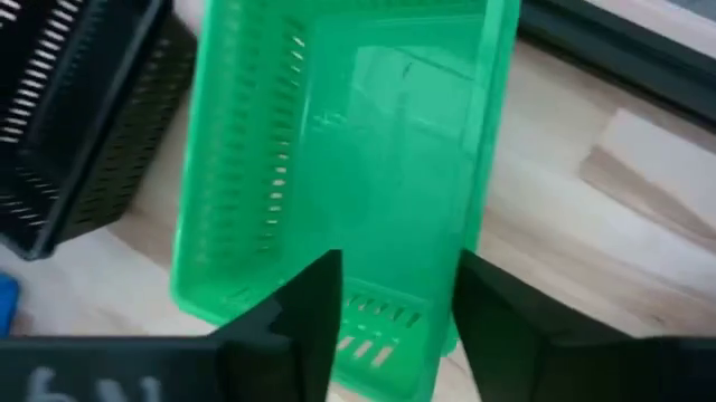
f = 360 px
In the wrist camera image, the vertical offset of the black basket at (x=97, y=63) from the gripper's pointing line is 5.9 centimeters up.
For the tool tip to get to the green basket at (x=347, y=105), move it 1.8 centimeters left, 3.8 centimeters up and 9.2 centimeters forward.
To be in line with the black basket at (x=97, y=63), the fingertips should slide 19.4 centimeters left.
The approach-axis offset between the TCP and the black basket at (x=97, y=63) is 17.0 centimeters.
